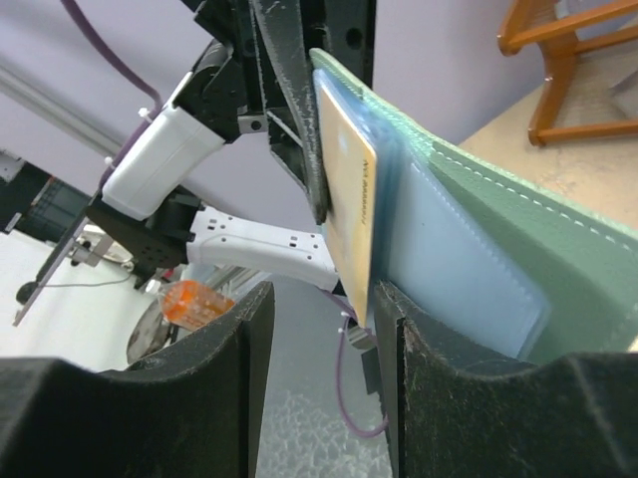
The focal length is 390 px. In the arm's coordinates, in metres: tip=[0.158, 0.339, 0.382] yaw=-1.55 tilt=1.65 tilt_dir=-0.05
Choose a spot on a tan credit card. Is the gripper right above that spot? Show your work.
Tan credit card: at (349, 153)
Where the gripper would land: (605, 477)
Offset right in the image: about 0.036 m (as if seen from straight overhead; perspective puts the point's pixel left of the landing spot)
Offset up in the image: about 0.023 m
Image right, in the arm's axes = (cos(yaw), sin(yaw)) = (cos(-1.55), sin(-1.55)) = (0.021, -1.000)
Image up, in the arm's axes = (-sin(yaw), cos(yaw)) = (1.000, 0.021)
Move = offset right * image right + offset up * image up = 0.036 * (0.021, -1.000) + 0.023 * (1.000, 0.021) = (0.024, -0.036) m
Target = tip + move = (0.158, 0.339) + (0.024, -0.036) = (0.182, 0.303) m
Distance to move = sqrt(0.024^2 + (-0.036)^2) = 0.043 m
Lined up (within 0.02 m)? 0.043 >= 0.02, so no
